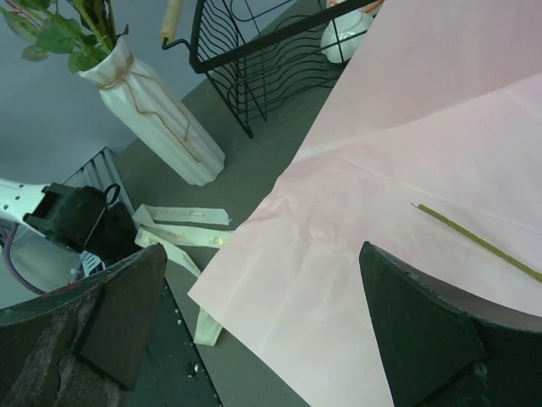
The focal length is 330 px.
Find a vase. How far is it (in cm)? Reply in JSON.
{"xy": [134, 93], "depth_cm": 41.3}
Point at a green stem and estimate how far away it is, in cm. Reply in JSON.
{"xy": [517, 263], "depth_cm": 31.8}
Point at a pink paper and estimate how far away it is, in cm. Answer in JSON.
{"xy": [429, 122], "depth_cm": 43.6}
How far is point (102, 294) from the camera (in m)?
0.090
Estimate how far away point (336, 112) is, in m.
0.447
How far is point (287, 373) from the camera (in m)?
0.357
